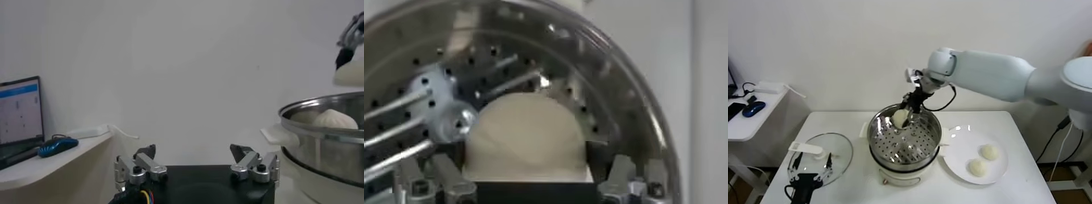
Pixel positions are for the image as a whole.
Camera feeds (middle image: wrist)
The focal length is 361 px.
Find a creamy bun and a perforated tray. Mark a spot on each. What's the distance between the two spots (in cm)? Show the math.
Creamy bun: pixel (524, 138), depth ≈ 23.2 cm
Perforated tray: pixel (391, 135), depth ≈ 31.9 cm
Offset in the image plane ≈ 11.5 cm
Depth offset = 31.9 − 23.2 = 8.7 cm
Total distance = √(offset in the image plane² + depth offset²) = √(11.5² + 8.7²) = 14.4 cm
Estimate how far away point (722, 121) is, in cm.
49.3
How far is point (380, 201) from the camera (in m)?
0.301
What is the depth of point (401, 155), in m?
0.314
